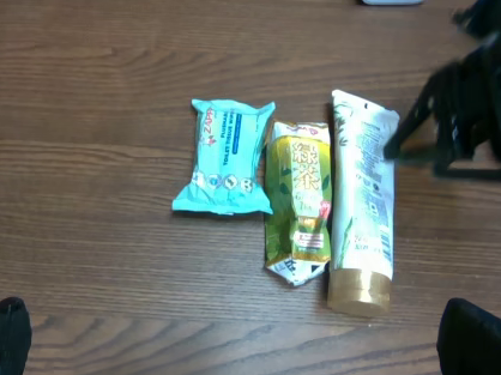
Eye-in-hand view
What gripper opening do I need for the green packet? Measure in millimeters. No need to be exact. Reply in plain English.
Measured across, the green packet comes to 51 mm.
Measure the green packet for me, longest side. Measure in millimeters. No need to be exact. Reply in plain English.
The actual length of the green packet is close to 140 mm.
